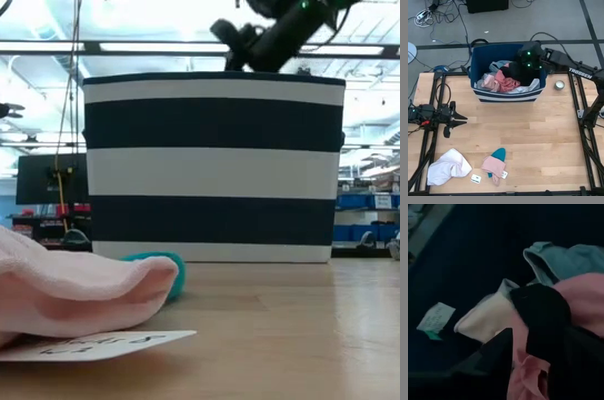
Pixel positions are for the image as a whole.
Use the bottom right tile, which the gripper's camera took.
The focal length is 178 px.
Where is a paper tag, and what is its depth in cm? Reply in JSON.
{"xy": [436, 319], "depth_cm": 26.2}
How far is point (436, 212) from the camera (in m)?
2.115
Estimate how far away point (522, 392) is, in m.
0.171
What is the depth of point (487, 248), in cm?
27.9
